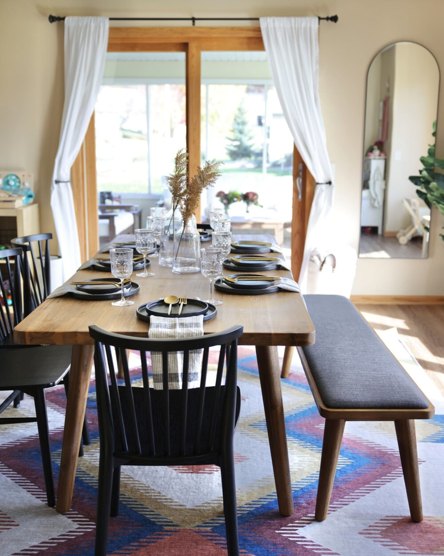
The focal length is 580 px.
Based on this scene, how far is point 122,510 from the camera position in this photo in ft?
6.91

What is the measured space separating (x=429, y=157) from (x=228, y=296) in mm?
3165

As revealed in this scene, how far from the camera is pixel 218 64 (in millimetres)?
4754

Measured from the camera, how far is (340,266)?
4.36m

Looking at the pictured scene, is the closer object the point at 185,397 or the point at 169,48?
the point at 185,397

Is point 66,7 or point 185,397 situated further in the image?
point 66,7

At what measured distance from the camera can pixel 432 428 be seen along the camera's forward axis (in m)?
2.74

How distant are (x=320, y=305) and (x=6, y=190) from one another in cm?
288

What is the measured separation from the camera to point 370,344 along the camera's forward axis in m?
2.44

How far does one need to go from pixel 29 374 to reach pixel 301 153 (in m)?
3.13

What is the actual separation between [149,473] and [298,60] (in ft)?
11.2

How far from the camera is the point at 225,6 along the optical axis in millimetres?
4531

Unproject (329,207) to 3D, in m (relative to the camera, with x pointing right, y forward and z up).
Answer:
(0.88, 4.69, 0.57)

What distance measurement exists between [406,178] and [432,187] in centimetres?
34

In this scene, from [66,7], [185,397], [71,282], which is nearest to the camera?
[185,397]

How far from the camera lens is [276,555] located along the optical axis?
1.88 metres

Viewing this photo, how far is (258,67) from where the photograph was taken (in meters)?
4.74

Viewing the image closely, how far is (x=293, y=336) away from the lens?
1769 mm

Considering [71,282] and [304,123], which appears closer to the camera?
[71,282]

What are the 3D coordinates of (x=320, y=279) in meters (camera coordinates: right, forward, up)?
(0.75, 4.39, -0.01)

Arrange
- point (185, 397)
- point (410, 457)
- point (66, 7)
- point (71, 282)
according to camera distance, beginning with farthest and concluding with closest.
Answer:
1. point (66, 7)
2. point (71, 282)
3. point (410, 457)
4. point (185, 397)

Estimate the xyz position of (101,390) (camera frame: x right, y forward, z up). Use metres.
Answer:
(-0.34, 1.63, -0.32)

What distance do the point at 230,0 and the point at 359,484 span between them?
12.3ft
